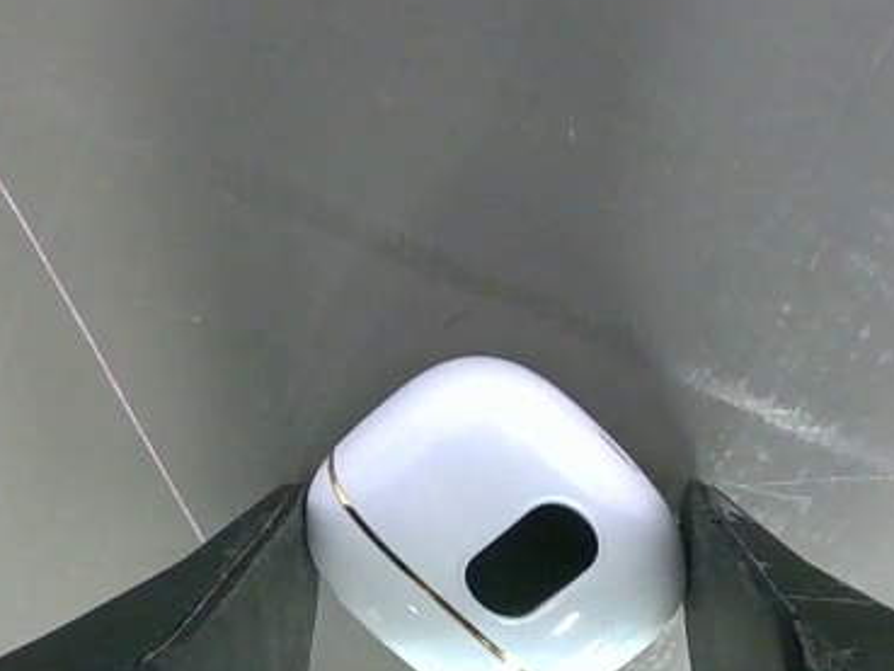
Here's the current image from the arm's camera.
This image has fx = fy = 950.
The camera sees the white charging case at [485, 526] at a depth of 12.4 centimeters.
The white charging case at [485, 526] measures 5.0 centimeters across.
